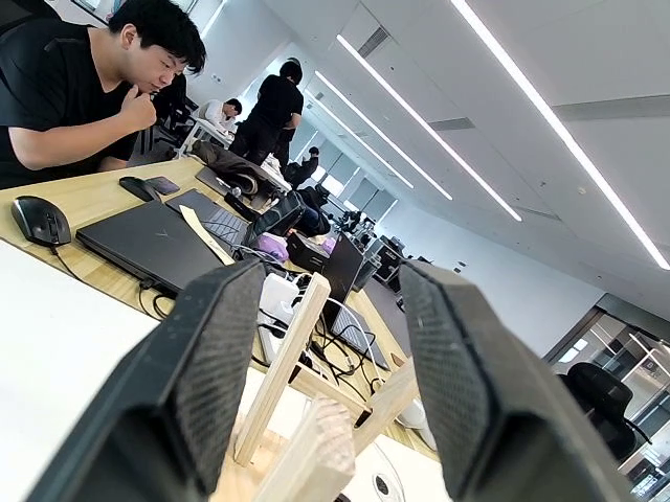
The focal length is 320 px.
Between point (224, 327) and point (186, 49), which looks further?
point (186, 49)

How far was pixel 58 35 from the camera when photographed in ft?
2.548

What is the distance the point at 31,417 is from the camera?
27.2cm

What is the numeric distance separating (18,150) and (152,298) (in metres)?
0.606

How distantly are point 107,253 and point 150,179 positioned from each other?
513 millimetres

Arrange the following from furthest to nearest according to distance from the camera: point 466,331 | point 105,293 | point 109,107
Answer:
point 109,107, point 105,293, point 466,331

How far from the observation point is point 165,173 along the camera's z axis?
3.707 feet

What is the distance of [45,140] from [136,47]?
33.6cm

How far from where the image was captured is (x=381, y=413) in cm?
37.6

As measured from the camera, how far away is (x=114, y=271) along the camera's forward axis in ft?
1.686

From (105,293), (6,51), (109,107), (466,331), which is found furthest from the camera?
(109,107)

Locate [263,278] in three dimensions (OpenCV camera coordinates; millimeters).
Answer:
(-22, 6, 100)

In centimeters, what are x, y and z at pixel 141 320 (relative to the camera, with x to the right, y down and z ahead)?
(-27.2, 8.8, 45.4)

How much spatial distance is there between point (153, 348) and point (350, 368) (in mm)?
779

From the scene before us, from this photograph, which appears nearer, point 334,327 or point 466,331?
point 466,331

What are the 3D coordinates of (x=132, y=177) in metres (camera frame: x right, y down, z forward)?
(-0.527, -0.215, 0.840)

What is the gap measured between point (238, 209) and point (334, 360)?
32.65 inches

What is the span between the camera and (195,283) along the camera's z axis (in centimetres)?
7.2

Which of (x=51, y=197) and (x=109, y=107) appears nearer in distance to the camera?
(x=51, y=197)

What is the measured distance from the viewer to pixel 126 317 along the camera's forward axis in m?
0.440

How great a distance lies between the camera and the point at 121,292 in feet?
1.600

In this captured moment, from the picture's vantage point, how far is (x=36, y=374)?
0.997 feet
